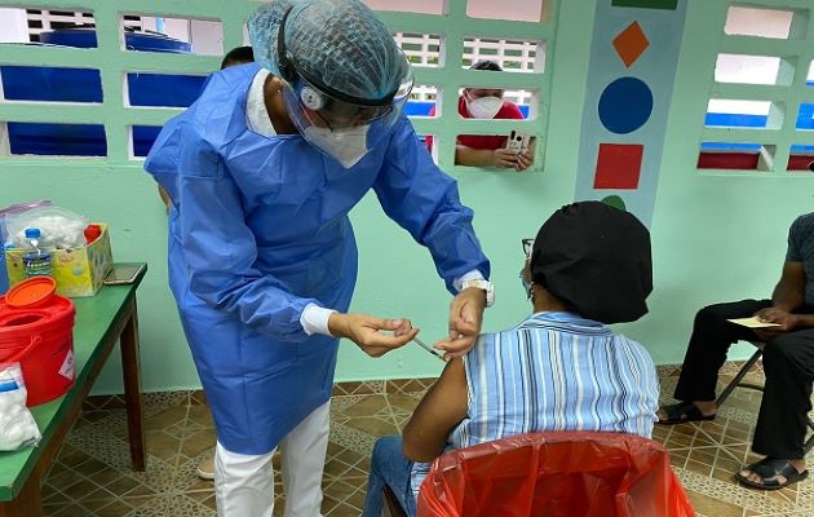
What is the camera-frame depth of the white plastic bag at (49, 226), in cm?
162.2
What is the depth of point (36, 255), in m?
1.56
